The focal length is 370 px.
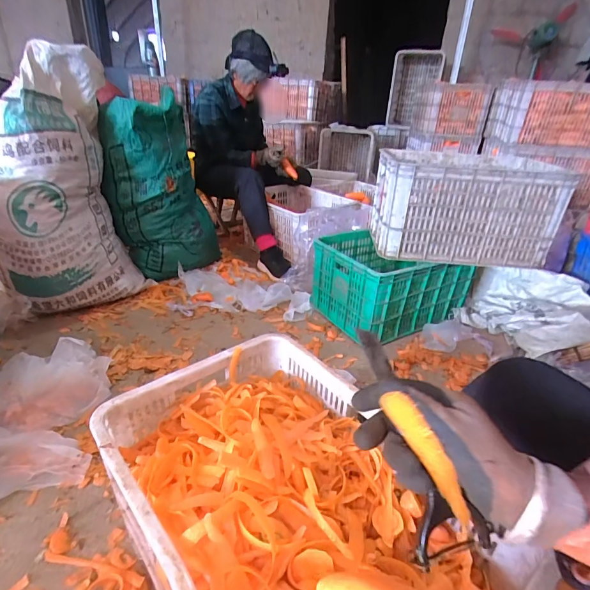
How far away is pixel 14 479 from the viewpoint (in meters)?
0.713

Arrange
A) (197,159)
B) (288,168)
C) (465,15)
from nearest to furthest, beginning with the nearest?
(288,168) < (197,159) < (465,15)

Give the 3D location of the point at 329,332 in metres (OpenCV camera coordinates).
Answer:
(0.113, 0.123, 1.215)

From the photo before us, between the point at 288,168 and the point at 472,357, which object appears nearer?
the point at 472,357

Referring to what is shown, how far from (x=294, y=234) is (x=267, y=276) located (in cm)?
22.7

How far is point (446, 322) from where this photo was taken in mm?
1246

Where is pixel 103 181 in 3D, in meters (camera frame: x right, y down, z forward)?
(-0.678, -0.402, 1.305)

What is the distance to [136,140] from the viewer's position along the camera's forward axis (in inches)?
48.53

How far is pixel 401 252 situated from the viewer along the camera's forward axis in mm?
1110

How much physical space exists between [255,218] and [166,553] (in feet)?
4.384

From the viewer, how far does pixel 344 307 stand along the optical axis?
1.192 m

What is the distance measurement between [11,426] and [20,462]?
0.431ft

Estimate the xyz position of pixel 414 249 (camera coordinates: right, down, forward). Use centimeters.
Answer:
(35.6, -13.6, 109.6)

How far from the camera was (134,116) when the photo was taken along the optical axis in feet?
3.956

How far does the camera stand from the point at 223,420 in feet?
1.853

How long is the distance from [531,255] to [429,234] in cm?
30.5

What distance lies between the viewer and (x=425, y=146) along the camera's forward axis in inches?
83.40

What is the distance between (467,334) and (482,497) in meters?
1.036

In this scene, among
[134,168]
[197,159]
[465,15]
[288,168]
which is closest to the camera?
[134,168]

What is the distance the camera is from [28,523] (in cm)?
65.4

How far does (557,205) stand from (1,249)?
5.226 feet

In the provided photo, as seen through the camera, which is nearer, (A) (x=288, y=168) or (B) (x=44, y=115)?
(B) (x=44, y=115)
